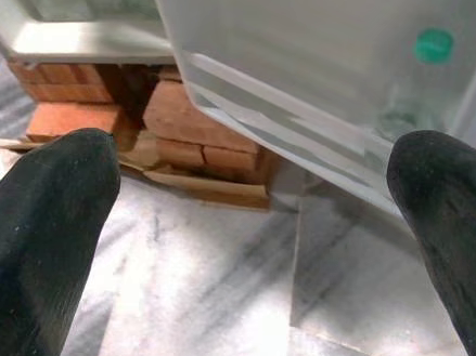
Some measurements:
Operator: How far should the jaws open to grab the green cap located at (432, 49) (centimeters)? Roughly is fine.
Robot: 3 centimeters.
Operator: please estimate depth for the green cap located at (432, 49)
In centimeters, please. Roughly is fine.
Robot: 36 centimeters.
